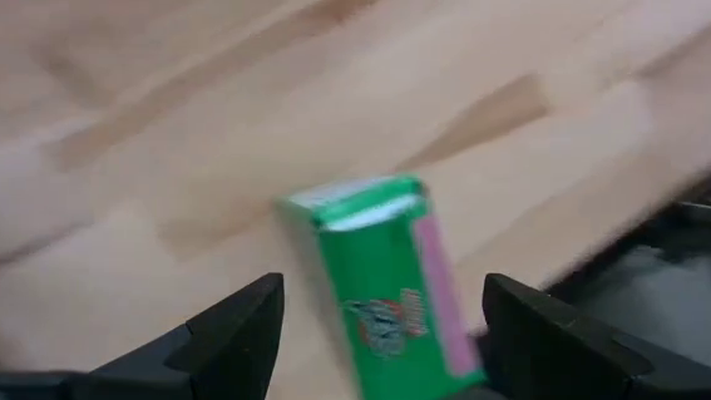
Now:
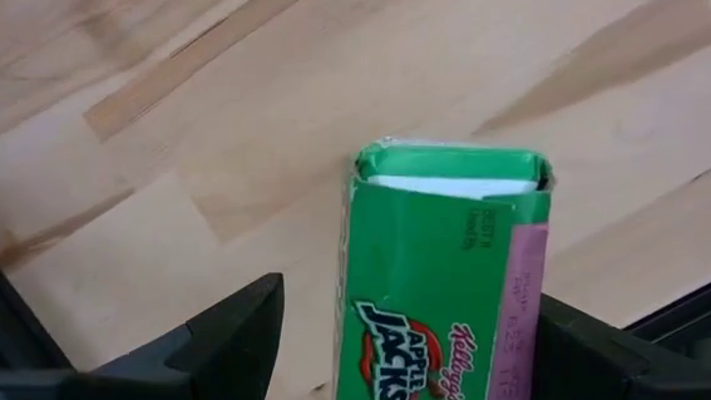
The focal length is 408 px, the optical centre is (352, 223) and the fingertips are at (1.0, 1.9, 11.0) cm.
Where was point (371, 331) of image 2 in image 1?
[362, 316]
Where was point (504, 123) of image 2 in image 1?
[411, 164]
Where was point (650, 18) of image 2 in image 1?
[508, 94]
